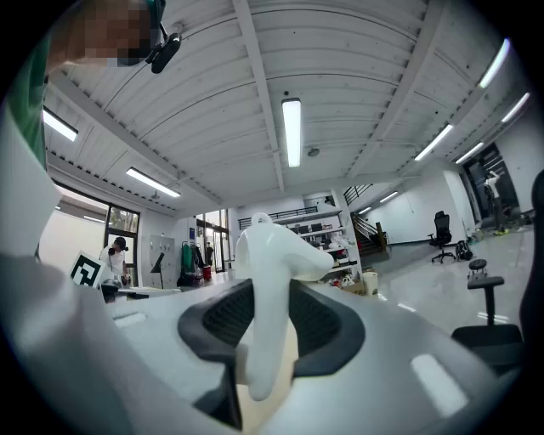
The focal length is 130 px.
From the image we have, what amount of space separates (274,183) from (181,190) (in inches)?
96.91

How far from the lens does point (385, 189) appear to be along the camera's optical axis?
13.035 ft

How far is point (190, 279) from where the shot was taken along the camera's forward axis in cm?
372.6

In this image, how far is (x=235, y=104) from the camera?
4.093ft

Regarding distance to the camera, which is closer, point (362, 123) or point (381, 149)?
point (362, 123)

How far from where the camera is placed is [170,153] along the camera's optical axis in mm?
1691

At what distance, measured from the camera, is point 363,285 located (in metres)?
1.966

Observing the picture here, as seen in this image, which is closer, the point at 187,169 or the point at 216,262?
the point at 187,169

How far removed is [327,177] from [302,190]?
831mm

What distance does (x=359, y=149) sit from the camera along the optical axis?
2.283 metres

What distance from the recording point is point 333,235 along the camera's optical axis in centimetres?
267.7

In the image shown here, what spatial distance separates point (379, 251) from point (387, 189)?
259.6 centimetres

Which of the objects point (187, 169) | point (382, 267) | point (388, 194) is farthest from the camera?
point (388, 194)

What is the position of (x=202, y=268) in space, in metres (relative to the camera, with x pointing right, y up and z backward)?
(-2.833, -2.035, -4.481)

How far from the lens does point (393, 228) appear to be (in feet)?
13.923

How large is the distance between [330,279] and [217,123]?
3663 mm

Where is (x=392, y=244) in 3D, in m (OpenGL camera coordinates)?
(5.023, -1.177, -4.252)

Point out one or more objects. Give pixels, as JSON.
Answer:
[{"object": "soap dish", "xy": [269, 255]}]
